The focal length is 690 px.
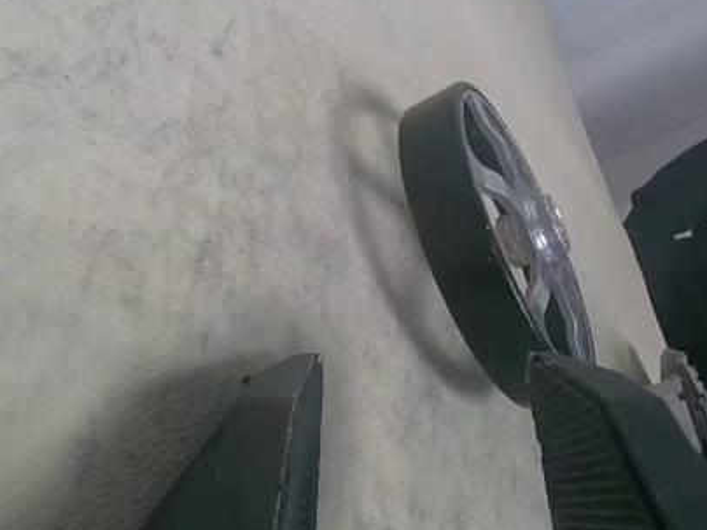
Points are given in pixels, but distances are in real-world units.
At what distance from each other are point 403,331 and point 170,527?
84 mm

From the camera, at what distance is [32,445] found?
68 mm

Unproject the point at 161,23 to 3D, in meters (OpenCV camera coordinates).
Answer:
(-0.031, -0.039, 0.115)

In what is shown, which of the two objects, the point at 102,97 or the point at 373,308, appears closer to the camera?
the point at 102,97

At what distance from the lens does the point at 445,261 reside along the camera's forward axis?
0.483 feet

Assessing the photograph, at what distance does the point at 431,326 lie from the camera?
162mm

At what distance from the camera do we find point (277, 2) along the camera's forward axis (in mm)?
157

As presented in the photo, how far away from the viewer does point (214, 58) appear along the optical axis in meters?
0.12

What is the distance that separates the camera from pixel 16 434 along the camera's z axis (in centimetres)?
6.7

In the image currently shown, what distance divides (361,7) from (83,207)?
0.470 ft

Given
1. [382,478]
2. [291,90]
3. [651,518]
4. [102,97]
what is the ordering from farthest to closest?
1. [291,90]
2. [382,478]
3. [102,97]
4. [651,518]

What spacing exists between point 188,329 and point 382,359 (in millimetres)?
53

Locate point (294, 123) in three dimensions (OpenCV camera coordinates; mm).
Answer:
(-12, -28, 142)

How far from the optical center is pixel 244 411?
0.297 ft

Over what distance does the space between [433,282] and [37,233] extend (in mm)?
110

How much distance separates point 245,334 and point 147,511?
3.3 cm

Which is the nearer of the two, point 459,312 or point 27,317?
point 27,317

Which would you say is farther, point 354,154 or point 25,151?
point 354,154

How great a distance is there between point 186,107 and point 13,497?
0.219ft

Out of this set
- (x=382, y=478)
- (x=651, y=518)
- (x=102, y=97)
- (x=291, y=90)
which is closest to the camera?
(x=651, y=518)

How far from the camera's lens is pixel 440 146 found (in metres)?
0.14

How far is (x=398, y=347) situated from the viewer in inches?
5.64

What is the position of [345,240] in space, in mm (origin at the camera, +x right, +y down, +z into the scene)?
(-2, -5, 141)
